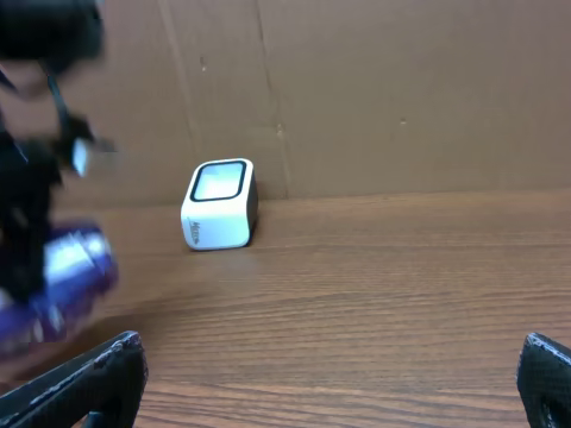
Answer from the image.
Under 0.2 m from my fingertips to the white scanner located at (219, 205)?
No.

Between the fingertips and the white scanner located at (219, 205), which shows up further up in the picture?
The white scanner located at (219, 205).

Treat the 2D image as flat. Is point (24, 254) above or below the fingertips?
Above.

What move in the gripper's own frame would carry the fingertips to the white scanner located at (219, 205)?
Left 0.148 m, then down 0.131 m, then forward 0.394 m.

